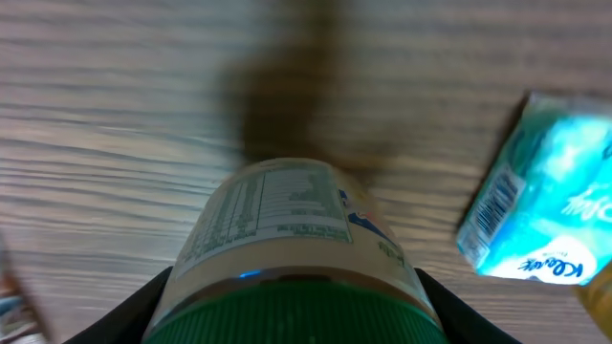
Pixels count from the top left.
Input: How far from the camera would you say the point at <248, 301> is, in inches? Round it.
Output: 2 inches or so.
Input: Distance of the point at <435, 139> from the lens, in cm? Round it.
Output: Its depth is about 13 centimetres.
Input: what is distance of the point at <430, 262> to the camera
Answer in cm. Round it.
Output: It's 16 centimetres away.
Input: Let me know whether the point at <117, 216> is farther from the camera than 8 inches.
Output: No
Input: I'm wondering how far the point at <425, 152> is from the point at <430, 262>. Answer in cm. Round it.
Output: The distance is about 7 centimetres.
